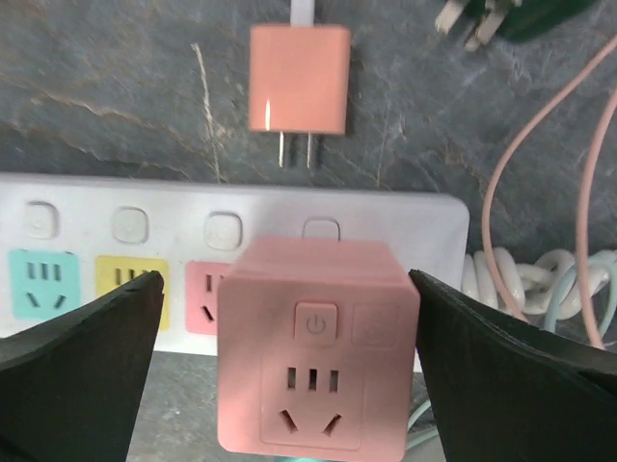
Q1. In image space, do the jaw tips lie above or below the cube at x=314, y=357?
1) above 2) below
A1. 1) above

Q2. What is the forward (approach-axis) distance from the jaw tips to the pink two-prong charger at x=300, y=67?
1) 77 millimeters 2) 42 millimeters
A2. 1) 77 millimeters

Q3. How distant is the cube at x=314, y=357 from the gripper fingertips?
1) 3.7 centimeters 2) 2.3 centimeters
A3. 1) 3.7 centimeters

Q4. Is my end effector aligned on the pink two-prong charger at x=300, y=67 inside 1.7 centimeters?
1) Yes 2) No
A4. 2) No

